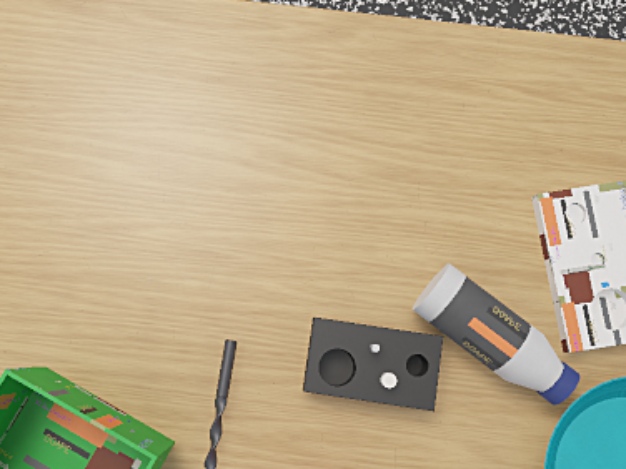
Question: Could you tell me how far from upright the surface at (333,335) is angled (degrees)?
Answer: 90

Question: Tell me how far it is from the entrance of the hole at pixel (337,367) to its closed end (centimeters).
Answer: 2.0

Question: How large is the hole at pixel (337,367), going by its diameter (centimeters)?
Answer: 2.8

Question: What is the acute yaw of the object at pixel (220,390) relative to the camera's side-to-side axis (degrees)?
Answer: 81

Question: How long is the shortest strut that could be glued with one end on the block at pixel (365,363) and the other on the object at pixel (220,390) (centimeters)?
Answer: 5.5

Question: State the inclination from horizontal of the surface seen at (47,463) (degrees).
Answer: 0

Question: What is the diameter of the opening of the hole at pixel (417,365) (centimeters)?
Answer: 1.7

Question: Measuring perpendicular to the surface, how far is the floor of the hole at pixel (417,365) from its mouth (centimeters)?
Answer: 2.3

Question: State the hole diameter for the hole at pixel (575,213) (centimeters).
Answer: 1.6

